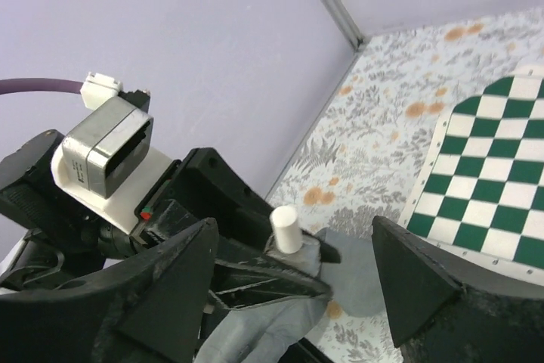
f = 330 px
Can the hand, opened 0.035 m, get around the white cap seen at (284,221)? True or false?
true
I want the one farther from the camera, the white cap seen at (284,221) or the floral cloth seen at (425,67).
The floral cloth sits farther back.
